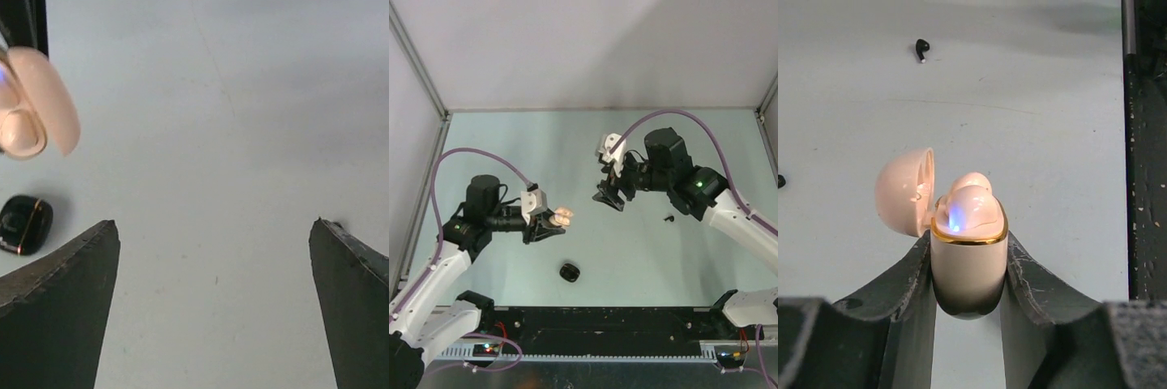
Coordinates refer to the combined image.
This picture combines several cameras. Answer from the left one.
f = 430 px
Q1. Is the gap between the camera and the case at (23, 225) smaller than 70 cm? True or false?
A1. true

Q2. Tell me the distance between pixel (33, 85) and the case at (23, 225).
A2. 23.2 cm

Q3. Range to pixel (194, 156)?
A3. 43.5 cm

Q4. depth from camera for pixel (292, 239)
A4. 42.4 cm

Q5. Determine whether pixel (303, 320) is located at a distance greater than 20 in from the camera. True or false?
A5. false

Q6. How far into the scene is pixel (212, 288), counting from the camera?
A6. 40.7 cm

